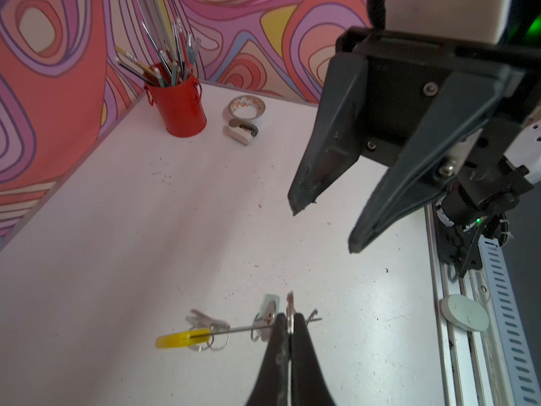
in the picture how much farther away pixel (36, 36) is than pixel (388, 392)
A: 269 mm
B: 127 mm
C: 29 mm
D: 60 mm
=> B
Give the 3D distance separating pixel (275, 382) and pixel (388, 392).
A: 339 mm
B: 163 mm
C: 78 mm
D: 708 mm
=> A
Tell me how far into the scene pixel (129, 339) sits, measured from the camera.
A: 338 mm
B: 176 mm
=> A
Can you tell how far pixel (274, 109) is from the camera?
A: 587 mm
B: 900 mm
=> A
